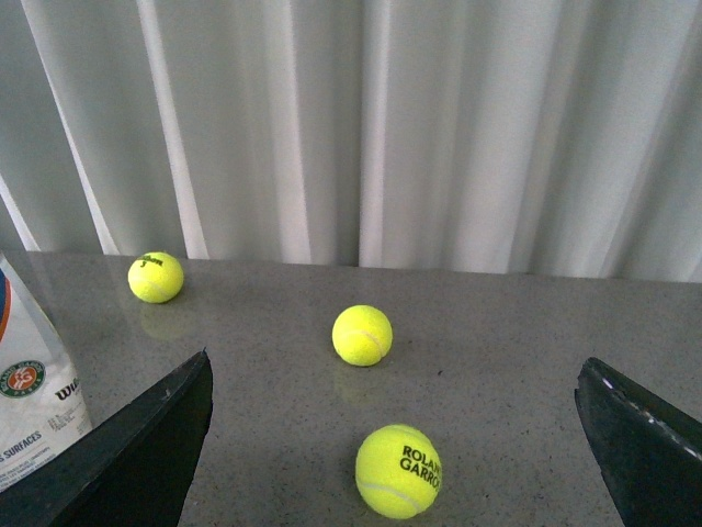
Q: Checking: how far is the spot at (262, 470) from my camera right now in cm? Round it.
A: 38
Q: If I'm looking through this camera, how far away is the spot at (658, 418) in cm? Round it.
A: 8
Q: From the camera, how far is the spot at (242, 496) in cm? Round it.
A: 36
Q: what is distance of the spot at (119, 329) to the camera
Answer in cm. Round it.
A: 55
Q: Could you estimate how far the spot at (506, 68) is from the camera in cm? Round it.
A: 53
